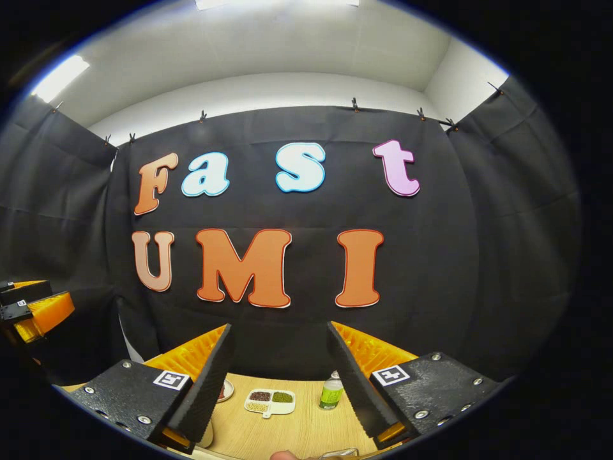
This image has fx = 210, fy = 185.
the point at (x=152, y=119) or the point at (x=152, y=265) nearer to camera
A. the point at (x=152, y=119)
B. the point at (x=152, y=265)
B
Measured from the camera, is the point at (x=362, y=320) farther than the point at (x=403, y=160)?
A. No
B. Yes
A
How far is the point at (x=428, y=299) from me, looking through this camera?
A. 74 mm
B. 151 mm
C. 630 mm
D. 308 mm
C
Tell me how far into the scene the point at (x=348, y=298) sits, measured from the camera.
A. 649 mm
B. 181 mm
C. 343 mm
A
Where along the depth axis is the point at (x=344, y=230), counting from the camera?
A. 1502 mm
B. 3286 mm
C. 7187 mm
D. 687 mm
D
